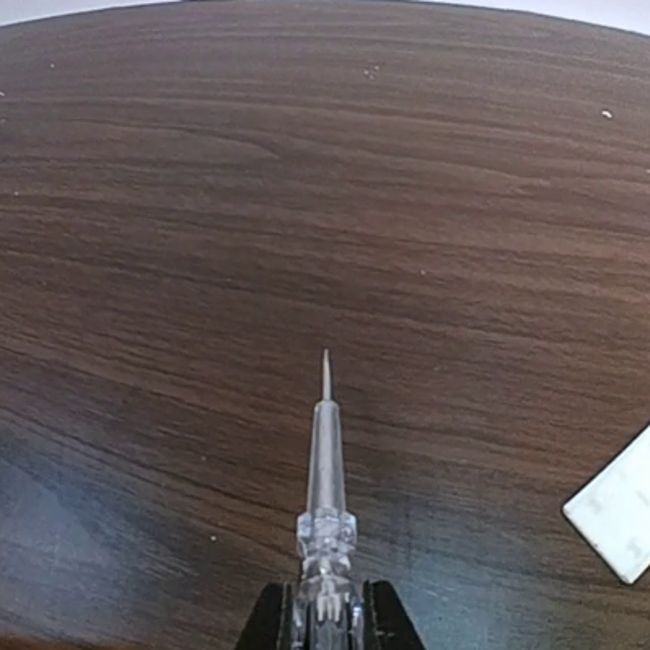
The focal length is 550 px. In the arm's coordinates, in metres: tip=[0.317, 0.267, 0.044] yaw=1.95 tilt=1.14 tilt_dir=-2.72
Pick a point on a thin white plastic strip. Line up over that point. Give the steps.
Thin white plastic strip: pixel (634, 507)
Where the gripper would land: (344, 635)
Error right in the image ≈ 0.082 m
Error up in the image ≈ 0.025 m
Image right, in the arm's axes = (cos(yaw), sin(yaw)) = (cos(1.95), sin(1.95)) = (-0.370, 0.929)
Image up, in the arm's axes = (-sin(yaw), cos(yaw)) = (-0.929, -0.370)
Move = error right × image right + error up × image up = 0.082 × (-0.370, 0.929) + 0.025 × (-0.929, -0.370) = (-0.054, 0.067) m
Target = tip + move = (0.317, 0.267) + (-0.054, 0.067) = (0.263, 0.334) m
Distance to move = √((-0.054)² + 0.067²) = 0.086 m
Lined up before the move (within 0.02 m)? 0.086 ≥ 0.02, so no
